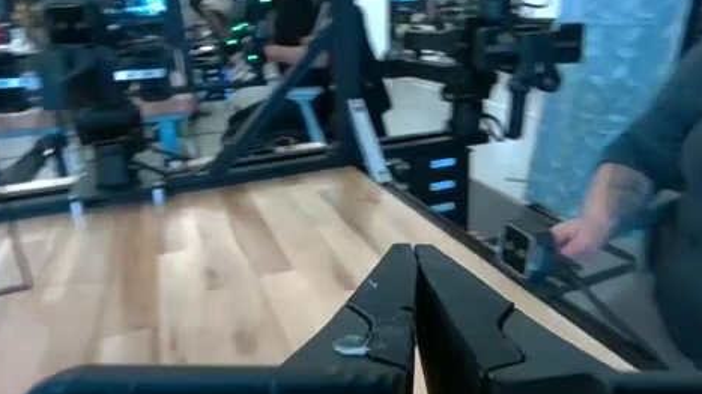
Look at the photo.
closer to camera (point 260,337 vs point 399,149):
point 260,337
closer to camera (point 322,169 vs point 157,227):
point 157,227
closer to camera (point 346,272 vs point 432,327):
point 432,327
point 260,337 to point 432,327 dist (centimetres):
34.2
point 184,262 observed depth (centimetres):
54.3
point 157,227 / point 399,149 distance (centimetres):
45.2
